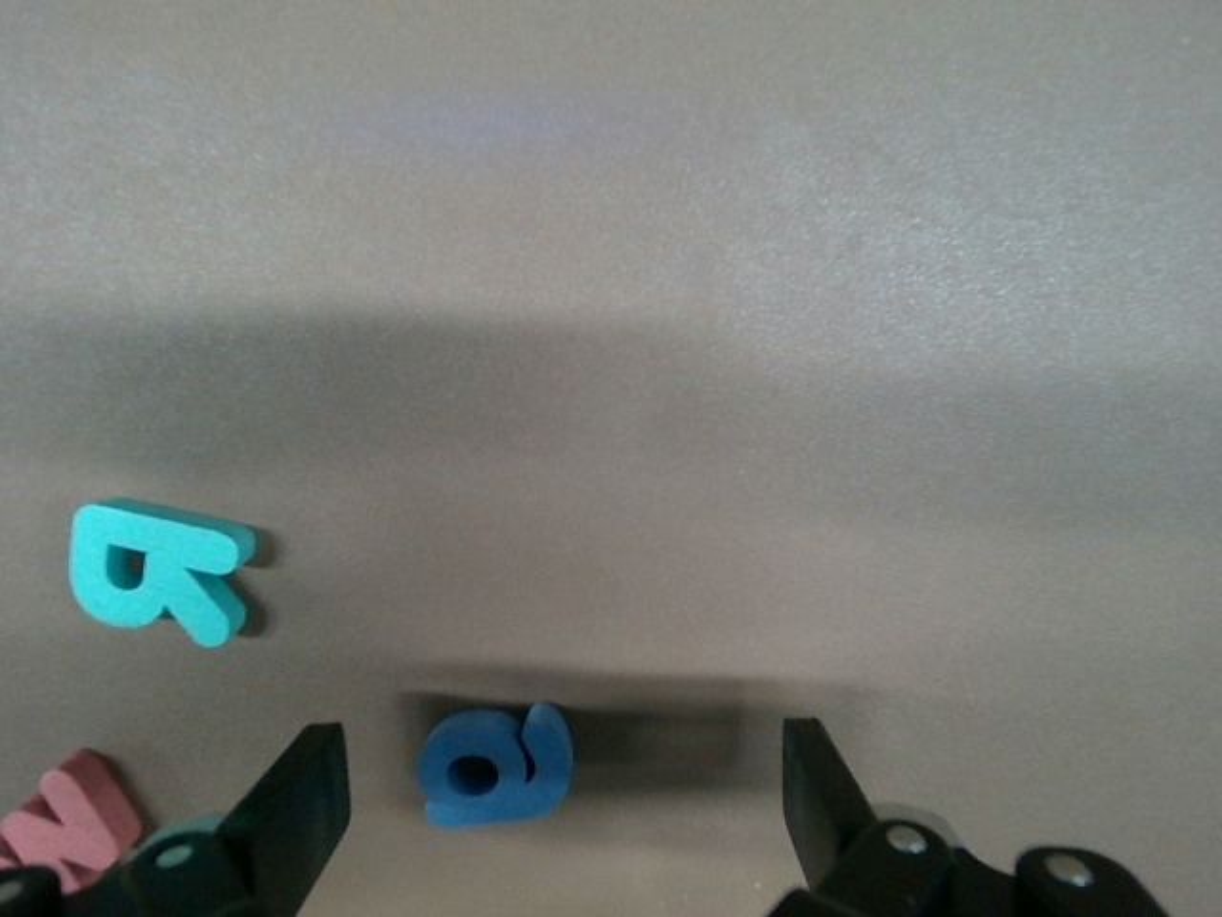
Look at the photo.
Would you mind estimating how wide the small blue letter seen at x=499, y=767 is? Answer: around 34 millimetres
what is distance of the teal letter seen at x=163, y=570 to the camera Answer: around 151 millimetres
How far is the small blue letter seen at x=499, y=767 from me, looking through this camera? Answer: around 157 millimetres
